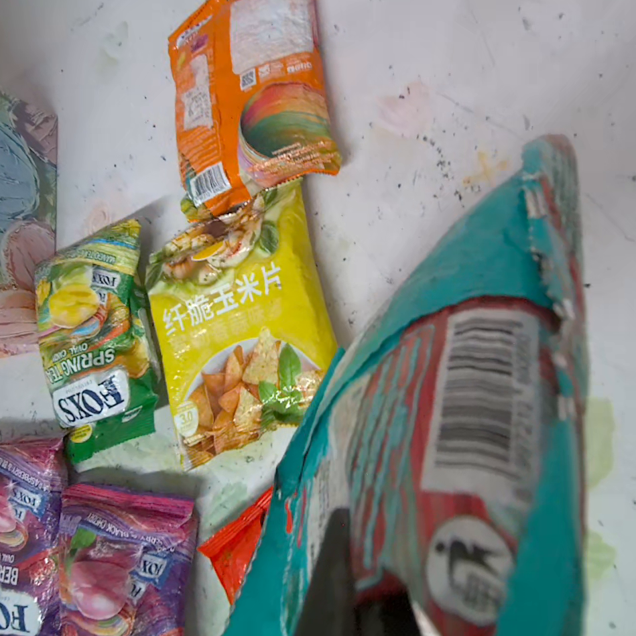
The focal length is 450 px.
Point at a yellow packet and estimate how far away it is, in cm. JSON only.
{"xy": [235, 291], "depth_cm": 27.5}
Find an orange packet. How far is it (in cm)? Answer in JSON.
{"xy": [253, 124], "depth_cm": 28.7}
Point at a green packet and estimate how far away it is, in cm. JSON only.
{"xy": [101, 361], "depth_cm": 32.4}
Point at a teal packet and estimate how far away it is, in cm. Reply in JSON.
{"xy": [431, 487], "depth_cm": 7.3}
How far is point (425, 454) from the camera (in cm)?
7.6
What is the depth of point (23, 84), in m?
0.460
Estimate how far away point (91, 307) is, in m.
0.334
